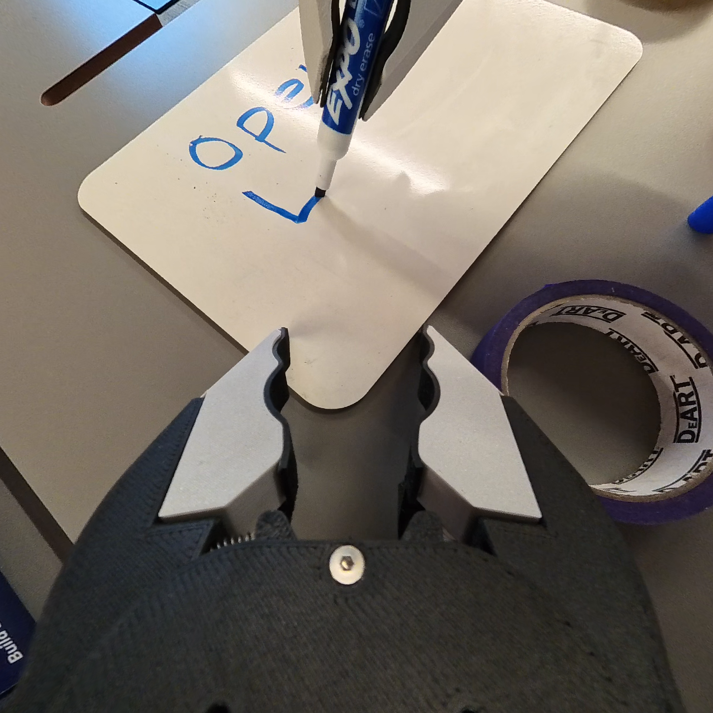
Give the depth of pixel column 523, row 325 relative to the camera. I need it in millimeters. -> 126 mm
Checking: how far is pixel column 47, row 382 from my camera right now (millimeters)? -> 158 mm
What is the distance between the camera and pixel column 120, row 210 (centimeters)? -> 18.6 cm
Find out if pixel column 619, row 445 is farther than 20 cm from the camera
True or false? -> false
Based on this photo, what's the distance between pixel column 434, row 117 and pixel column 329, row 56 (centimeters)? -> 9.7 cm
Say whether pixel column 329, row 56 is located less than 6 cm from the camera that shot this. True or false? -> false
